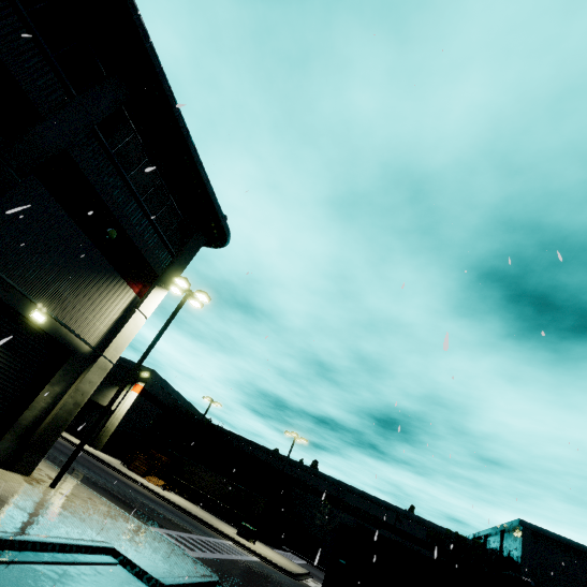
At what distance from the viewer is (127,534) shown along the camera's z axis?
12281 millimetres

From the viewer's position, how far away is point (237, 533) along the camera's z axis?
31002 millimetres

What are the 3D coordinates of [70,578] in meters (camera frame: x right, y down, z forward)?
(-5.05, 6.41, 7.65)

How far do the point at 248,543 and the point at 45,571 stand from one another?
2682 cm

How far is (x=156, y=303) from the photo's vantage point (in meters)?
16.9

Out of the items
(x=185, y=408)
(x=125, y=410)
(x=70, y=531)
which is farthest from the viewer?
(x=185, y=408)

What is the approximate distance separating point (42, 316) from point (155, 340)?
204 inches

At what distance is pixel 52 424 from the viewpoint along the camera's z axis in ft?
43.1

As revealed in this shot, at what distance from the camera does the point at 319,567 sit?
4623 cm

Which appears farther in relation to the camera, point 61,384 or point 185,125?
point 185,125

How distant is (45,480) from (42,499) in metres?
3.32

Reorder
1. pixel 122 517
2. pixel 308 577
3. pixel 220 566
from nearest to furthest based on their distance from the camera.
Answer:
pixel 122 517 < pixel 220 566 < pixel 308 577

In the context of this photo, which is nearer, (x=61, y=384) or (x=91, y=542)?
(x=91, y=542)

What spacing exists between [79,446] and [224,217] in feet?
41.2

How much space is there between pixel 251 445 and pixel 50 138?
57.4m

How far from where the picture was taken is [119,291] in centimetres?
1493

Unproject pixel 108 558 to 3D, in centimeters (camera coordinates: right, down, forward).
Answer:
(-535, 762, 982)

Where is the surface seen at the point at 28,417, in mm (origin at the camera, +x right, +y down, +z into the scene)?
(-9878, 4613, 12429)

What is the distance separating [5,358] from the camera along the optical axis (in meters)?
11.6

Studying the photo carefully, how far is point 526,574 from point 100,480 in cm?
5215

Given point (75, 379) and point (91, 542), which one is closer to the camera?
point (91, 542)

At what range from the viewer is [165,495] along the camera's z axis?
32008 millimetres

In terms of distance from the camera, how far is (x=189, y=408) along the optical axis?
55.0 meters
